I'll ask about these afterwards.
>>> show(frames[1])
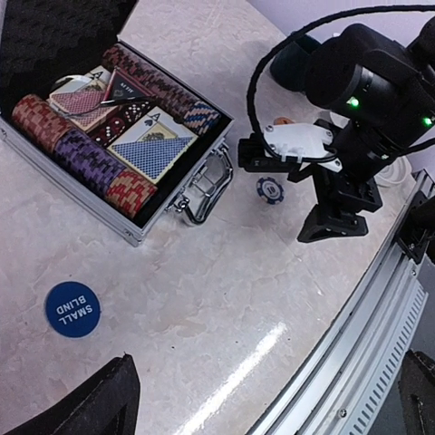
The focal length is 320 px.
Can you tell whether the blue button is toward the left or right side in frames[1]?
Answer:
left
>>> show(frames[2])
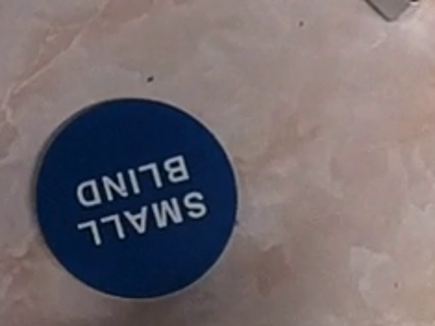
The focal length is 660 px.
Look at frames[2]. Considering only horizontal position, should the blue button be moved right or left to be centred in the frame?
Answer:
right
